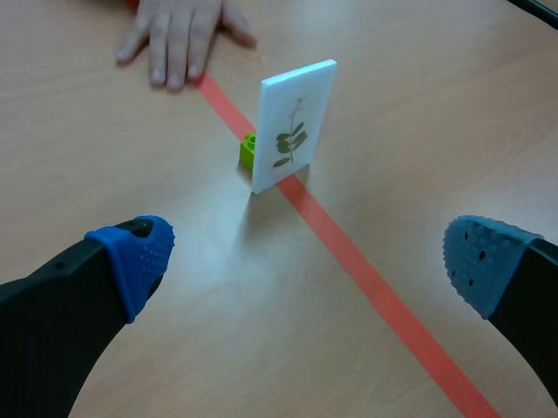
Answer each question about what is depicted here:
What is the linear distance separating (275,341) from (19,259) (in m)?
0.162

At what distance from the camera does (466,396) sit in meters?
0.206

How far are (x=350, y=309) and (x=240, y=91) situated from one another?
0.705 ft

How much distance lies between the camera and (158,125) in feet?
0.905

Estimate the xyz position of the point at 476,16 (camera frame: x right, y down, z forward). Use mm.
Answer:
(277, -283, 482)

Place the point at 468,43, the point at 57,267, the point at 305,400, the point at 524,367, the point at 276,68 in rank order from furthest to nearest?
the point at 468,43, the point at 276,68, the point at 524,367, the point at 305,400, the point at 57,267

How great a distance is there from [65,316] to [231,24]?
1.162 ft

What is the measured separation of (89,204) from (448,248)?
0.221 meters

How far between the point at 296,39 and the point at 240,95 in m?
0.117

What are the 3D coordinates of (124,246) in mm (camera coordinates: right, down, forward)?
(-40, 8, 87)

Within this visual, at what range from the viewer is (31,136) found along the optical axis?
0.821 feet

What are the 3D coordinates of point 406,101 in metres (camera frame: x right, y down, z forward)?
(0.128, -0.117, 0.349)

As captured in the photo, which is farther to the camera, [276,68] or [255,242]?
[276,68]

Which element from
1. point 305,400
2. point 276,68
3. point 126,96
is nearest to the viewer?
point 305,400

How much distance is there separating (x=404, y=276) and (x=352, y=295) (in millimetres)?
44

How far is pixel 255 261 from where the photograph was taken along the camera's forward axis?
22.9 centimetres

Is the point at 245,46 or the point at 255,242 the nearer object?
the point at 255,242

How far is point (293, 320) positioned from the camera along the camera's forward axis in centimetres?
21.3

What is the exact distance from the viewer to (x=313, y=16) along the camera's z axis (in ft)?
1.325

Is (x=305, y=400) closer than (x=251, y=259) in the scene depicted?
Yes

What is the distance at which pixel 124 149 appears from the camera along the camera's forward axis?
25.8 cm

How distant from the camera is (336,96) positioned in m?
0.334

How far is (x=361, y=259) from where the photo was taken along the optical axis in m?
0.244
